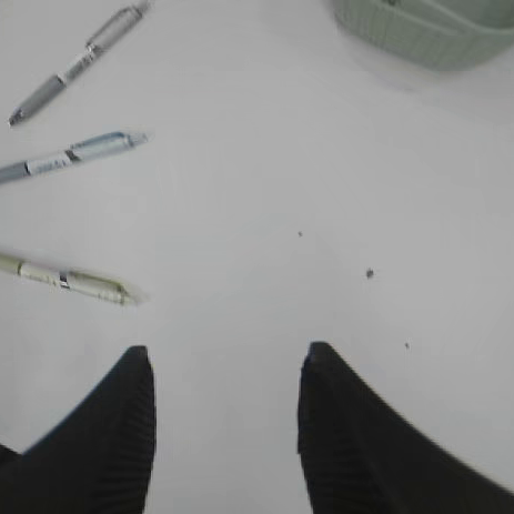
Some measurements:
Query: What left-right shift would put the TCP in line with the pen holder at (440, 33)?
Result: right 0.139 m
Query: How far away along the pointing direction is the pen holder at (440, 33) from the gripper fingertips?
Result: about 0.259 m
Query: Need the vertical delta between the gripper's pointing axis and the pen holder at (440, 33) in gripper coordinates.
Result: up 0.052 m
